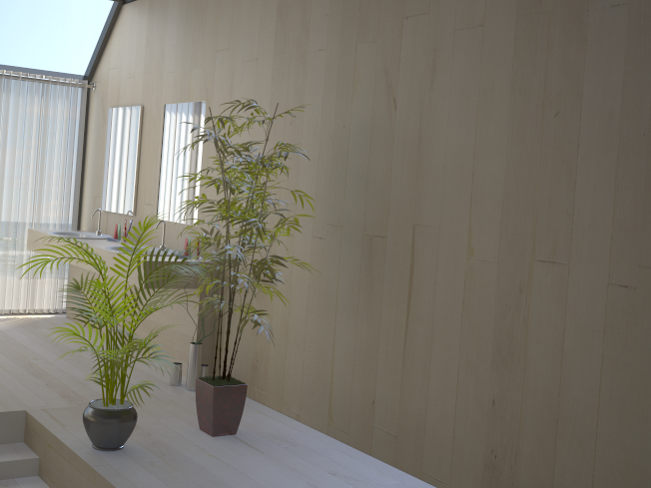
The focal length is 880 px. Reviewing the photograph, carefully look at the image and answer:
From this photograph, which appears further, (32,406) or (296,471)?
(32,406)

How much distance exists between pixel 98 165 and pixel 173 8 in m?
1.75

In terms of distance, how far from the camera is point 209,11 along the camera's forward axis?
5986 millimetres

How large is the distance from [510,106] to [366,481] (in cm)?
179

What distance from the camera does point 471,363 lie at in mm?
3959

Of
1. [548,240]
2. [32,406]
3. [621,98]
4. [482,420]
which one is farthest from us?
[32,406]

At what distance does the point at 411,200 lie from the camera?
429 centimetres

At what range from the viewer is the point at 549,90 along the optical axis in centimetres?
363

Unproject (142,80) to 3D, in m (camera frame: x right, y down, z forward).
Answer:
(-1.45, -1.29, 6.85)

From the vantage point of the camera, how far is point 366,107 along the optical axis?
4.57 meters

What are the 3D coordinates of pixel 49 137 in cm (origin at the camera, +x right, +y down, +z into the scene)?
(-241, -93, 751)

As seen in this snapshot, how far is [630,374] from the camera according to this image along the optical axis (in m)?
3.33

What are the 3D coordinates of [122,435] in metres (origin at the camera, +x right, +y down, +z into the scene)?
(-0.95, 0.89, 4.13)

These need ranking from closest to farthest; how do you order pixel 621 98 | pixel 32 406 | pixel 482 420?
1. pixel 621 98
2. pixel 482 420
3. pixel 32 406

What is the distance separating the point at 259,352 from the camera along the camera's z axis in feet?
17.6

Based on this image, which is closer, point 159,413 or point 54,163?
point 159,413

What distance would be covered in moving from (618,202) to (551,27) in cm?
79

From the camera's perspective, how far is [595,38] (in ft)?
11.4

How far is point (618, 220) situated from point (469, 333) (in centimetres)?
89

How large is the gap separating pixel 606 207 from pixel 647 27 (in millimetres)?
674

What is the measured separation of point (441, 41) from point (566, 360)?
61.6 inches

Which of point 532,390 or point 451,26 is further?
point 451,26

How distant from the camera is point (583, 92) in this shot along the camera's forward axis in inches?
138
